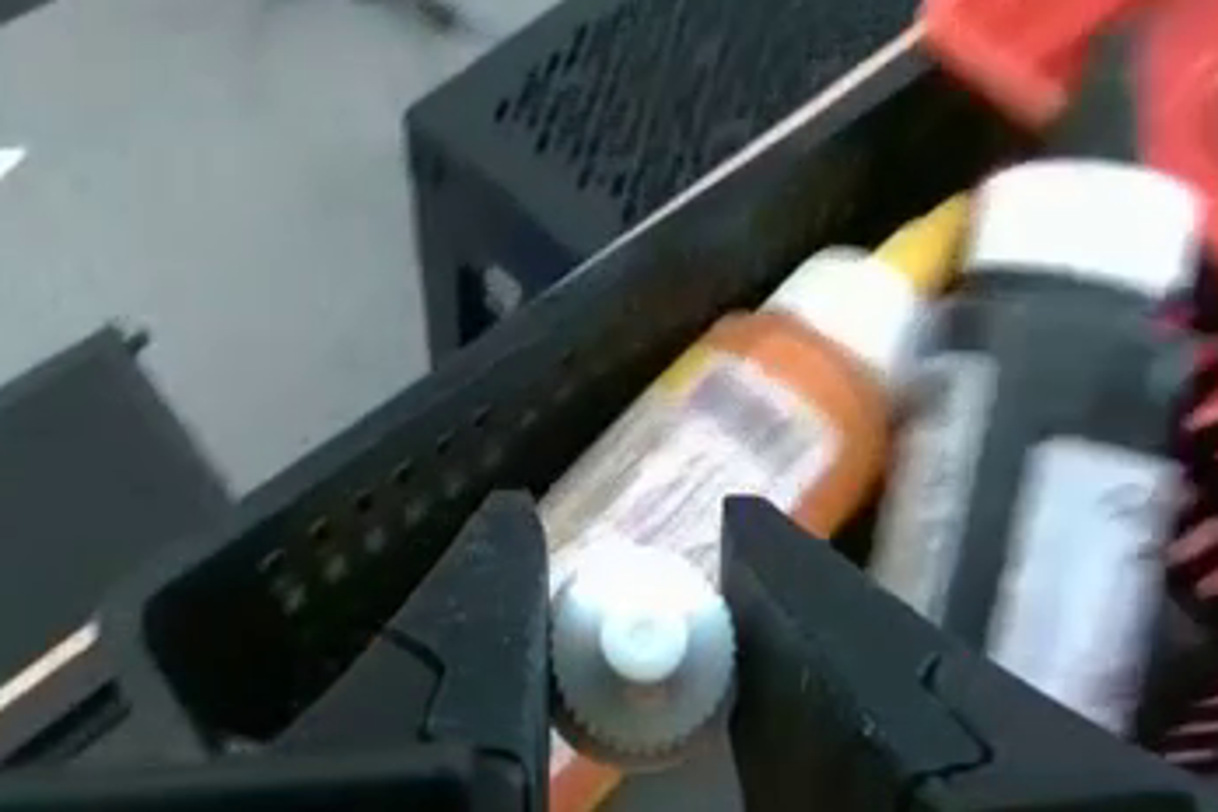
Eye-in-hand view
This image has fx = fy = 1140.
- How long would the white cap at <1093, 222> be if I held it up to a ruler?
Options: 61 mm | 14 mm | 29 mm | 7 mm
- 29 mm
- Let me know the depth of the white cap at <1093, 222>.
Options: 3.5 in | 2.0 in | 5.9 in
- 5.9 in
